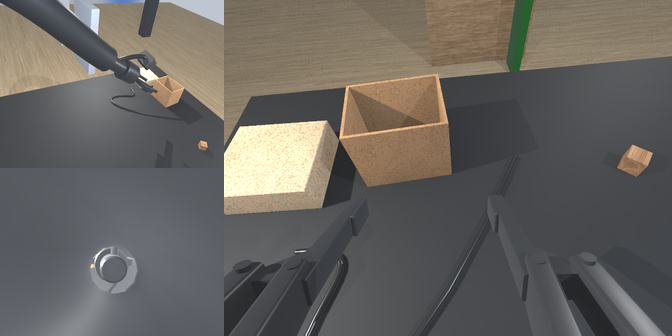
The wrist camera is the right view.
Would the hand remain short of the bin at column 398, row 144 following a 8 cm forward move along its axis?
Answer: Yes.
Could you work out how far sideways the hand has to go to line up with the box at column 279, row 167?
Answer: Left by 16.7 cm.
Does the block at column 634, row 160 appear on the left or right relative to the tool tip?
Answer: Right.
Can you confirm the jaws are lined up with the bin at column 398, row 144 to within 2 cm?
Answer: No.
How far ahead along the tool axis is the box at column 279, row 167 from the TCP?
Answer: 14.2 cm.
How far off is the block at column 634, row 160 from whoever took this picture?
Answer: 27.5 cm.
